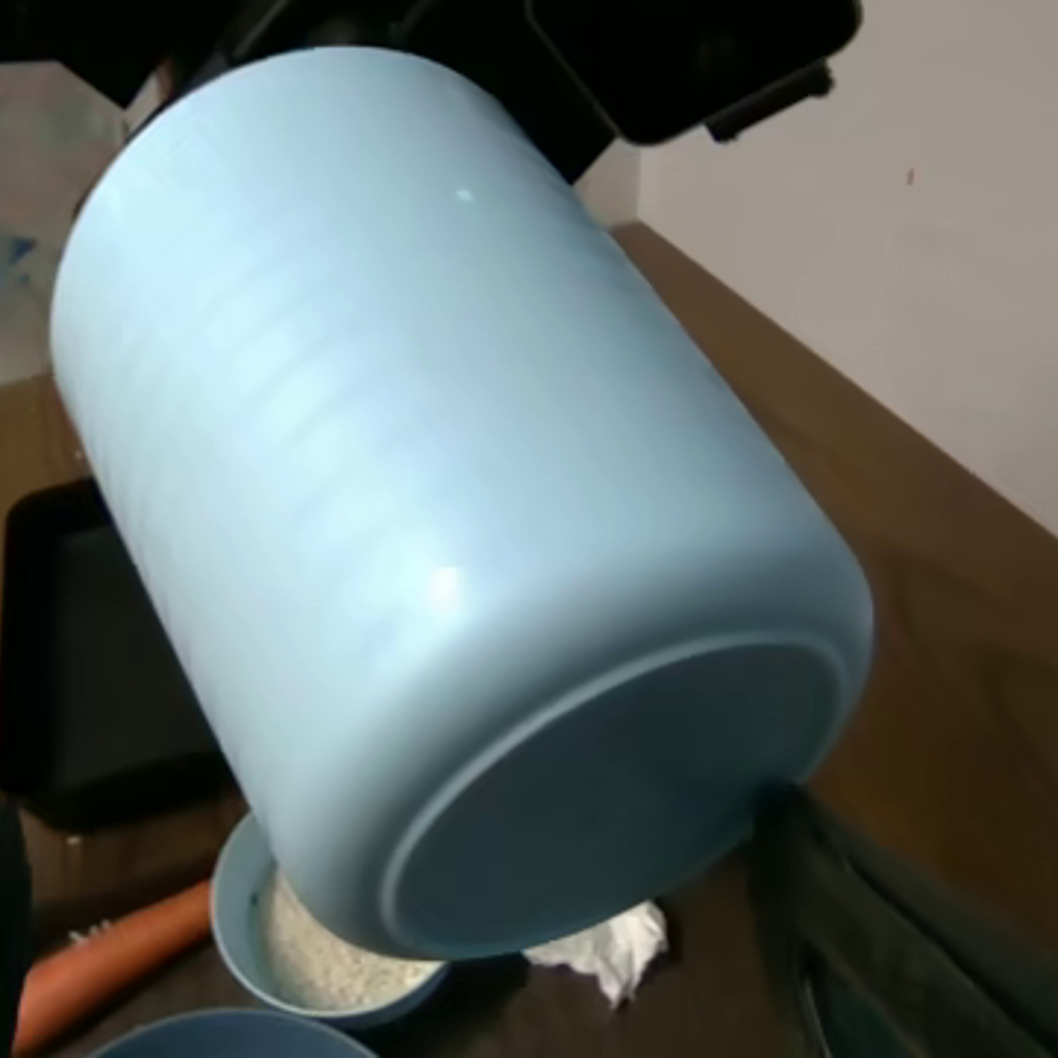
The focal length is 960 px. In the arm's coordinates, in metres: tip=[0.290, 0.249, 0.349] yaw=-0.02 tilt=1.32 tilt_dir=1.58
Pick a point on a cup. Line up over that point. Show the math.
Cup: at (439, 504)
Going straight down, the gripper lands at: (397, 874)
Offset right in the picture ≈ 0.008 m
Offset up in the picture ≈ 0.006 m
Picture right, in the arm's axes = (cos(yaw), sin(yaw)) = (cos(-0.02), sin(-0.02)) = (1.000, -0.020)
Picture up, in the arm's axes = (-sin(yaw), cos(yaw)) = (0.020, 1.000)
Move = offset right × picture right + offset up × picture up = 0.008 × (1.000, -0.020) + 0.006 × (0.020, 1.000) = (0.008, 0.006) m
Target = tip + move = (0.290, 0.249) + (0.008, 0.006) = (0.298, 0.255) m
Length of the move = √(0.008² + 0.006²) = 0.010 m
Lined up already (within 0.02 m)? 0.010 < 0.02, so yes
